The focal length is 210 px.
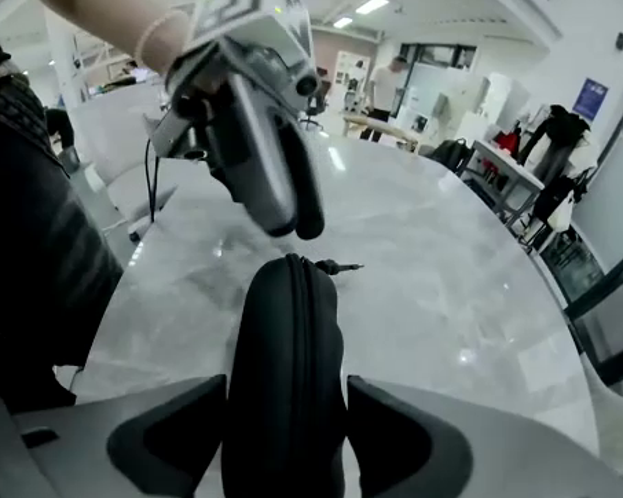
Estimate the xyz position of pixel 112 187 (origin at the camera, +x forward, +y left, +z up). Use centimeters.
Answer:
(79.2, 101.4, 36.2)

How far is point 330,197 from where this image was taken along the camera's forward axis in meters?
0.30

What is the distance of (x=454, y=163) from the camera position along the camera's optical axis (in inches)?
66.53

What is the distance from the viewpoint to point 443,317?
0.19 meters

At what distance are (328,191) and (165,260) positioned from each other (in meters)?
0.24

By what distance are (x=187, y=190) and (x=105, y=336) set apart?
0.726ft

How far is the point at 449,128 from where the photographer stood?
2.69 m

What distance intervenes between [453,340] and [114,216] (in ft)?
5.72

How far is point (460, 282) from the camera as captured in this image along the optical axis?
0.765 ft

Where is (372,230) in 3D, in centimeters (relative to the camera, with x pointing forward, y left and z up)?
(26.4, -7.7, 2.4)

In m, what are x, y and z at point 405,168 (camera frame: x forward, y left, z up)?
(0.460, -0.215, 0.187)

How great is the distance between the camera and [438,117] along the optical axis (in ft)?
9.44

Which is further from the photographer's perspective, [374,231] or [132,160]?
[132,160]

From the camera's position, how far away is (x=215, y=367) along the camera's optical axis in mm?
121

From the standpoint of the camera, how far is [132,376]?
0.10 m

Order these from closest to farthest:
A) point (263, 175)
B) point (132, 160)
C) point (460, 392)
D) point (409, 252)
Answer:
point (263, 175) < point (460, 392) < point (409, 252) < point (132, 160)

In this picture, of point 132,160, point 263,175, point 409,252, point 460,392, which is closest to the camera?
point 263,175

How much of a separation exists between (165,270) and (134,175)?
1.19 m

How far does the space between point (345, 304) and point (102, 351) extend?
214 millimetres

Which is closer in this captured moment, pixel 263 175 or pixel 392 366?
pixel 263 175

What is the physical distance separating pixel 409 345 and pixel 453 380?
54 mm

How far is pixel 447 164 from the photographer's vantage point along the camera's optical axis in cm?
171.3

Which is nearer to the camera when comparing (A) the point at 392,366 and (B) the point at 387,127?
(A) the point at 392,366
